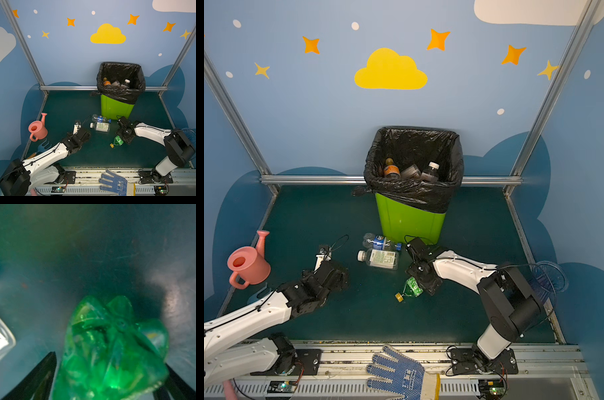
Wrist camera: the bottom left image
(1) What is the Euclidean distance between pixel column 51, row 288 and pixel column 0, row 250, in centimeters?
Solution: 5.4
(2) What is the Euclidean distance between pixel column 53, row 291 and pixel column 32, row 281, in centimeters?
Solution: 2.2
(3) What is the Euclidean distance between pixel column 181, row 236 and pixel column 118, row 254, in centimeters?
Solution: 3.8
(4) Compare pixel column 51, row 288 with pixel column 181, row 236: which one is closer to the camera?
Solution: pixel column 181, row 236
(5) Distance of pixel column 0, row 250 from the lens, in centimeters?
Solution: 9.3
